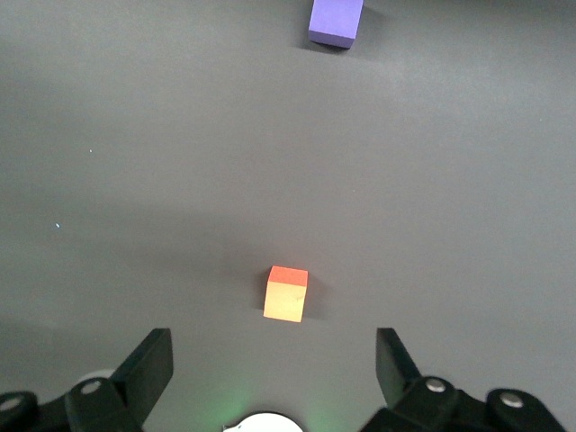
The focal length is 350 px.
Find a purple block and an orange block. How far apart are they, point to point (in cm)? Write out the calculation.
Purple block: at (335, 18), depth ~ 43.4 cm
Orange block: at (286, 283), depth ~ 53.3 cm
Difference in the image plane ~ 35.6 cm
Depth difference = 53.3 - 43.4 = 9.9 cm
Straight-line distance = sqrt(difference in the image plane**2 + depth difference**2) = sqrt(35.6**2 + 9.9**2) = 37.0 cm
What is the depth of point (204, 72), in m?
0.517
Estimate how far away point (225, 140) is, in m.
0.540
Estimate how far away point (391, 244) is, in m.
0.562
